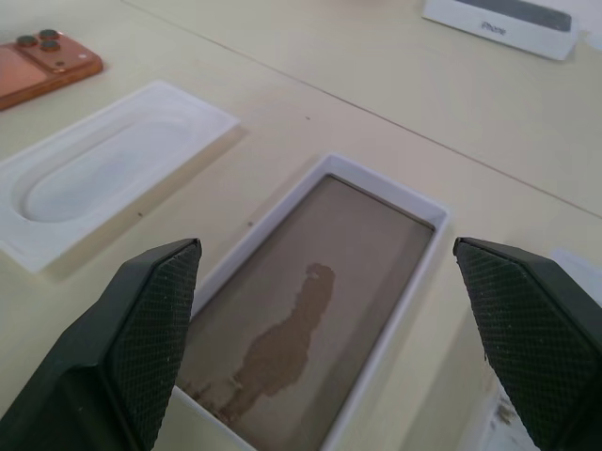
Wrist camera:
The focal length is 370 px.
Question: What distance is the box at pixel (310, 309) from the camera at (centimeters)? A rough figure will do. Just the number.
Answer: 19

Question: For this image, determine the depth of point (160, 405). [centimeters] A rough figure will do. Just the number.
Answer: 7

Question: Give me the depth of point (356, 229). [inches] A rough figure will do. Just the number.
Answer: 9

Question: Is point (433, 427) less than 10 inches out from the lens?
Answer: yes

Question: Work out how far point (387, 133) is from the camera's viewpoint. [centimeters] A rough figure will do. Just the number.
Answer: 29

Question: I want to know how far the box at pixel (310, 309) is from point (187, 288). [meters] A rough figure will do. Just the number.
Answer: 0.11

